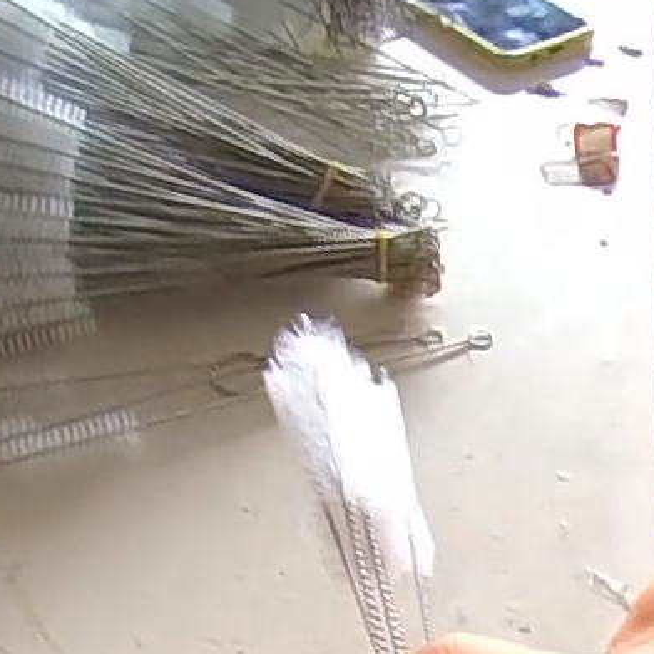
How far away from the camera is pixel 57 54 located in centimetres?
42.2

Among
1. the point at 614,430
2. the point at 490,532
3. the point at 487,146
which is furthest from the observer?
the point at 487,146

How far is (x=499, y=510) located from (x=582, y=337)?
105 mm

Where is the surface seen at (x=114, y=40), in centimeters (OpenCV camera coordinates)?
(-10.6, -14.3, 54.3)

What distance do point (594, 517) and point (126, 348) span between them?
0.192m

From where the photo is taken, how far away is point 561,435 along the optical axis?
1.301ft

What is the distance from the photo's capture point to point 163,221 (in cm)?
42.9

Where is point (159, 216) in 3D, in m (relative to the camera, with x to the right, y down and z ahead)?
(-0.067, -0.044, 0.428)

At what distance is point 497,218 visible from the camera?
19.77 inches

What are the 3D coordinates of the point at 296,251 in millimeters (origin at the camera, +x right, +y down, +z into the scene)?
(-12, -31, 443)

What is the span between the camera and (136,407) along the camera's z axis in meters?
0.400

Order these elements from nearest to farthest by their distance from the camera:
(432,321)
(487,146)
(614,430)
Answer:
(614,430)
(432,321)
(487,146)

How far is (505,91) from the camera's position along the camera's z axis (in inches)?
23.47

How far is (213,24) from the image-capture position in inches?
22.85

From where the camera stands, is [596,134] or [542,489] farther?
[596,134]

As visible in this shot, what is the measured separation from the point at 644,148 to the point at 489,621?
0.304 meters

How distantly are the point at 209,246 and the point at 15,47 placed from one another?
0.343 ft

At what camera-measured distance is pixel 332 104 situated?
55.5 centimetres

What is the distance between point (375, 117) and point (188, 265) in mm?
173

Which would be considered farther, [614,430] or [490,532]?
[614,430]

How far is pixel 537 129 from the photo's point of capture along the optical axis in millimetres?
563

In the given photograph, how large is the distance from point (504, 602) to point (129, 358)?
0.176 m
